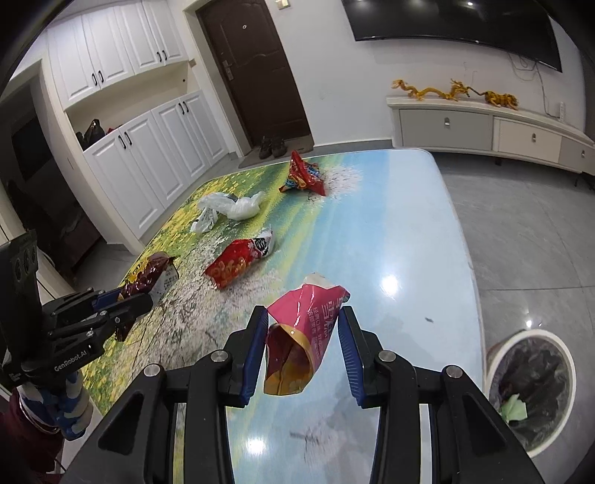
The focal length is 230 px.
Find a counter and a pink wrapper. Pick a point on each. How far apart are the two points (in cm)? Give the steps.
Counter: pixel (391, 231), depth ≈ 25.3 cm
Pink wrapper: pixel (312, 309), depth ≈ 10.6 cm
Offset in the image plane ≈ 11.1 cm
Depth offset = 25.3 - 10.6 = 14.7 cm
Total distance = √(offset in the image plane² + depth offset²) = √(11.1² + 14.7²) = 18.4 cm
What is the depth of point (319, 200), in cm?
34.0
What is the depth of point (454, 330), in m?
0.15
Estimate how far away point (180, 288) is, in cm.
29.2
